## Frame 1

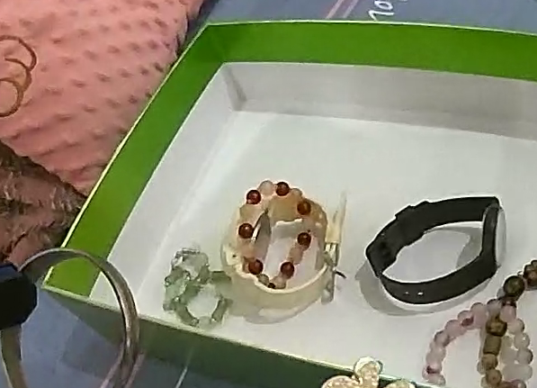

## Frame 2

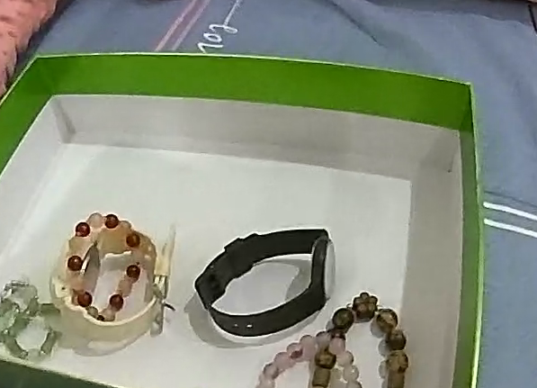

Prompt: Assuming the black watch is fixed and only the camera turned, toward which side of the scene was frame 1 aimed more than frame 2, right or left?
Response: left

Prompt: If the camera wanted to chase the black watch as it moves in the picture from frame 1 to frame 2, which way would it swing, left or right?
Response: left

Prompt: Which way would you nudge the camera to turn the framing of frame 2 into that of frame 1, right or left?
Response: left

